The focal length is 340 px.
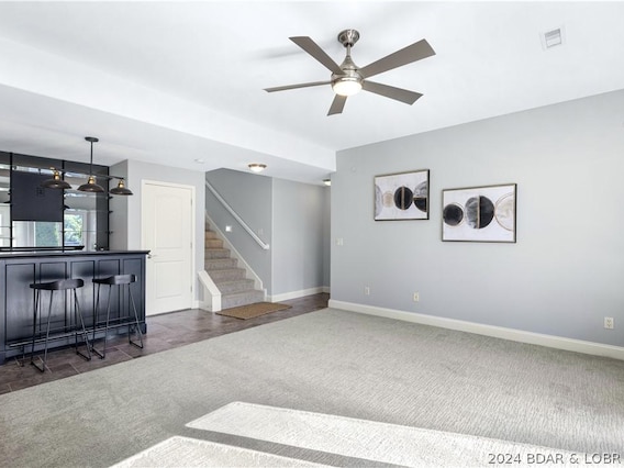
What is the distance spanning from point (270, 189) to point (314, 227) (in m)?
1.47

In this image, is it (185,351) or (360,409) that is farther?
(185,351)

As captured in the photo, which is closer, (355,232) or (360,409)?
(360,409)

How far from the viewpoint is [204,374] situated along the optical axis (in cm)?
310

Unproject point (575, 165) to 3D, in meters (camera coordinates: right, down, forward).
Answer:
(2.87, -0.75, 3.79)

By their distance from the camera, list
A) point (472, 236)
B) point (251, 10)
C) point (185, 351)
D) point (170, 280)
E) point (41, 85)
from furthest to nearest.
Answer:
1. point (170, 280)
2. point (472, 236)
3. point (185, 351)
4. point (41, 85)
5. point (251, 10)

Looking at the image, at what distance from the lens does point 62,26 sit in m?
2.37

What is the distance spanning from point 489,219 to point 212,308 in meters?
4.38

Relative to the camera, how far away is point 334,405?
255 cm

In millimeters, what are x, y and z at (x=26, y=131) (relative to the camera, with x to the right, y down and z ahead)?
(-3281, -1181, 3846)

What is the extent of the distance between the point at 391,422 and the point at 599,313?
9.33ft

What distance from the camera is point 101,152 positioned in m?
4.76

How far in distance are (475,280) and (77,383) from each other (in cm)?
446

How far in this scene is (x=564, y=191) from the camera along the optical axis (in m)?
3.86

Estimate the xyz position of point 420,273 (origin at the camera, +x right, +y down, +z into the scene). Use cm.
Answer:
(155, 56, 494)

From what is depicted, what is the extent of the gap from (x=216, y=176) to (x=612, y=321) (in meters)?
6.92

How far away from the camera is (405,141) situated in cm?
508

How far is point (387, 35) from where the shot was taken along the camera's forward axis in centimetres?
254

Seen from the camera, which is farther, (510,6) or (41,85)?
(41,85)

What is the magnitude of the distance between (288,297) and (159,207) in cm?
294

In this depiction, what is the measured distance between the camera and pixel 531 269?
4.06 metres

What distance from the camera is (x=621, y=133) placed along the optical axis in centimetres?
356

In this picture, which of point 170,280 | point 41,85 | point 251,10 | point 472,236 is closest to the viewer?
point 251,10
